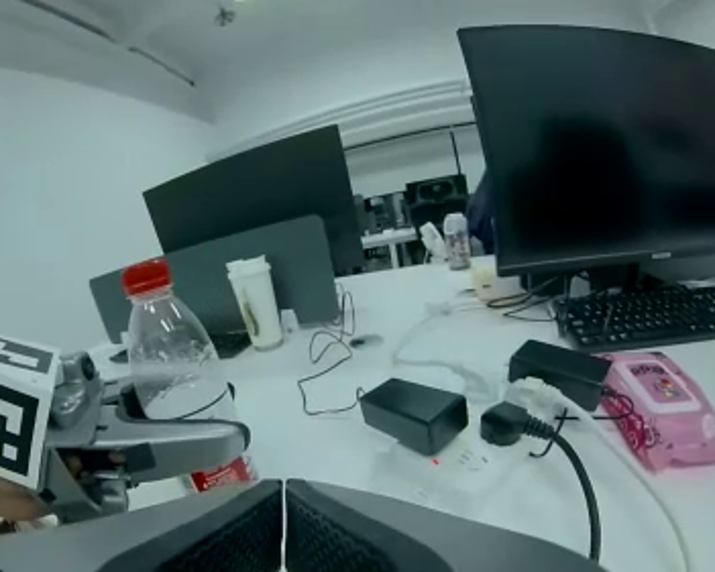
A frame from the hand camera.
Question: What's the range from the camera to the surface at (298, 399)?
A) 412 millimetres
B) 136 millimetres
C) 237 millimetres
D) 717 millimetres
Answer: A

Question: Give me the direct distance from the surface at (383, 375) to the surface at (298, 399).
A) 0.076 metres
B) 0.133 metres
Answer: B

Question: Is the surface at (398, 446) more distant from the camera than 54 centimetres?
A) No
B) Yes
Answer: A

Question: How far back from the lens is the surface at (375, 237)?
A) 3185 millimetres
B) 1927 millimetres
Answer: A

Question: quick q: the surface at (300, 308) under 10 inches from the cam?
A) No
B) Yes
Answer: A

